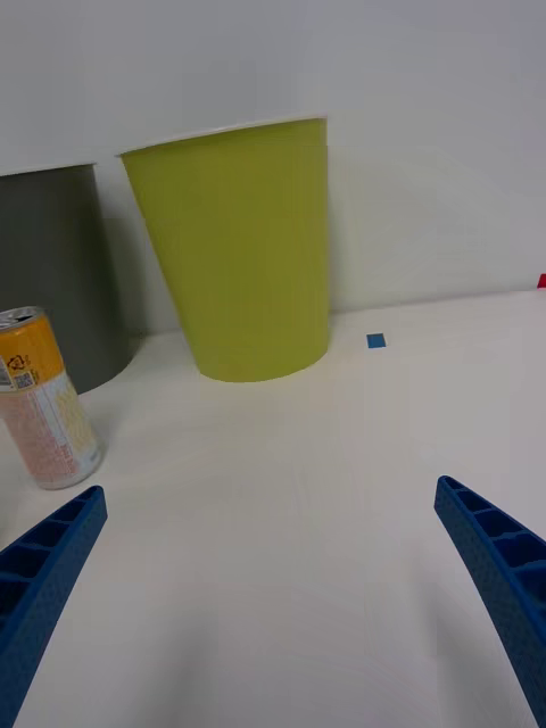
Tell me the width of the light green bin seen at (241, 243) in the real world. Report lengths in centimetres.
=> 16.5 cm
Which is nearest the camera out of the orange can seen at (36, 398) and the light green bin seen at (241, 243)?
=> the orange can
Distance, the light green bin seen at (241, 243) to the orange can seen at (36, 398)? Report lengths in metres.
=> 0.204 m
